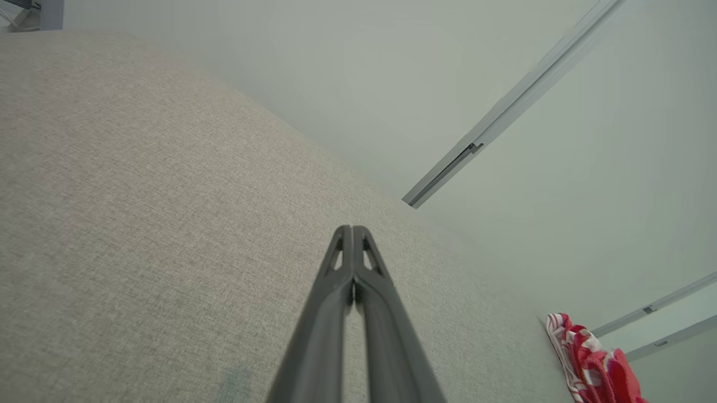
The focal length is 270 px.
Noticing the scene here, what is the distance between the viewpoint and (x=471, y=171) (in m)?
0.773

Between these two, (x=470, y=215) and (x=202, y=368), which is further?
(x=470, y=215)

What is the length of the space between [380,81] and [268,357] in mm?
628

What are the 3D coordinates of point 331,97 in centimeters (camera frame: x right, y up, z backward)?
(-6.6, 28.4, -67.0)

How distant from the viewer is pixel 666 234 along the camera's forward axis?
0.825 m

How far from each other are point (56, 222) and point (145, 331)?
85 millimetres

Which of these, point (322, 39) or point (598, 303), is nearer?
point (322, 39)

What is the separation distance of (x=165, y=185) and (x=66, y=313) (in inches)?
4.24

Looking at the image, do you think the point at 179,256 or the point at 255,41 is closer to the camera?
the point at 179,256

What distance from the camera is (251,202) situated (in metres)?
0.250

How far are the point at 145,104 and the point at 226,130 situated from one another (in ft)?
0.247

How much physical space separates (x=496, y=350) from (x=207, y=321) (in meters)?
0.323

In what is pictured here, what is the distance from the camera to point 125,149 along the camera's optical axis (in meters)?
0.211

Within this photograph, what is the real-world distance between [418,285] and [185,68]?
0.419 meters

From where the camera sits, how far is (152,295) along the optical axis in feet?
0.517

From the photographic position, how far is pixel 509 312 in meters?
0.430

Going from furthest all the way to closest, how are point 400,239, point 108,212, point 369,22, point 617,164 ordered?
point 617,164
point 369,22
point 400,239
point 108,212

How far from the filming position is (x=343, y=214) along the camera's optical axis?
0.328 metres

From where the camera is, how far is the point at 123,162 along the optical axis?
0.661 feet

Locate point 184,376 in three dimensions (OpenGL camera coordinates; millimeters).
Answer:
(-94, -89, -144)

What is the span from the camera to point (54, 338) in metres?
0.123

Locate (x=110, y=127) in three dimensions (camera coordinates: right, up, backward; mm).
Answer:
(-203, 70, -216)

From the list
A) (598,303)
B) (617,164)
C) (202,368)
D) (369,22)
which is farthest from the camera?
(598,303)
